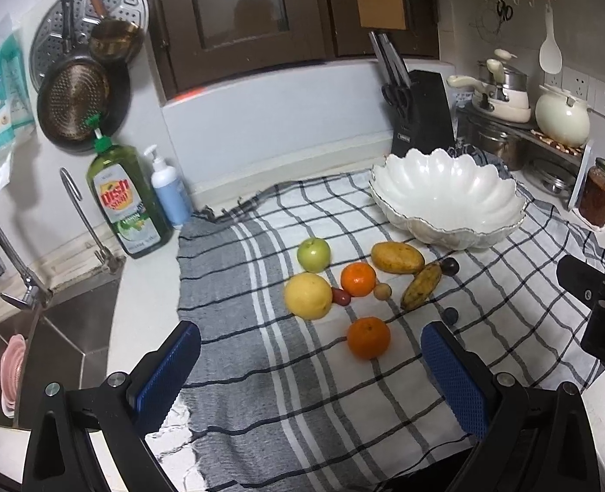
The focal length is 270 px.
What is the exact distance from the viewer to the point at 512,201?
14.51 inches

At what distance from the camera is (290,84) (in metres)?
0.499

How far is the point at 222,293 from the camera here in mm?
381

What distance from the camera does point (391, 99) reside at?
0.524 metres

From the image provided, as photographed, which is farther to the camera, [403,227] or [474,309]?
[403,227]

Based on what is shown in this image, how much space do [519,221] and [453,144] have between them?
0.367 meters

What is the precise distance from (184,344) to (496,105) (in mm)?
750

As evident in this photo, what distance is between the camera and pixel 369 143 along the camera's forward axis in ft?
2.067

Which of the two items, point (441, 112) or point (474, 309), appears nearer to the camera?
point (474, 309)

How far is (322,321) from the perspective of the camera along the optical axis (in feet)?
1.062

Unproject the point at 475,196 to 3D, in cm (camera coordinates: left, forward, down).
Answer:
(-34.6, 45.1, -10.0)

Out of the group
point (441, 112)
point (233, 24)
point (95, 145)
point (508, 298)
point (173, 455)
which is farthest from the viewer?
point (441, 112)

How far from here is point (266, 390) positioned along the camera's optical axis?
262 millimetres

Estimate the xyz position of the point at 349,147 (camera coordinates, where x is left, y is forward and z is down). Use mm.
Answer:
(-114, 621, -240)

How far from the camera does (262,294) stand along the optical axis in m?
0.372

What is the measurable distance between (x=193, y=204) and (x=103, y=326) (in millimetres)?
331

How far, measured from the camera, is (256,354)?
30.0cm

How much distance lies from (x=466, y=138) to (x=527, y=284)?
495mm

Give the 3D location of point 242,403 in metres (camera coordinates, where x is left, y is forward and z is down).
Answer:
(0.066, 0.253, 0.172)

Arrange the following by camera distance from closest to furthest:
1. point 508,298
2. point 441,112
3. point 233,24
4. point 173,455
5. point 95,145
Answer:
point 173,455, point 508,298, point 95,145, point 233,24, point 441,112

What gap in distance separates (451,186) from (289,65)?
0.438m

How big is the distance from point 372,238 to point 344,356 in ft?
0.686

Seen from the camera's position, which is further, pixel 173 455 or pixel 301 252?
pixel 301 252
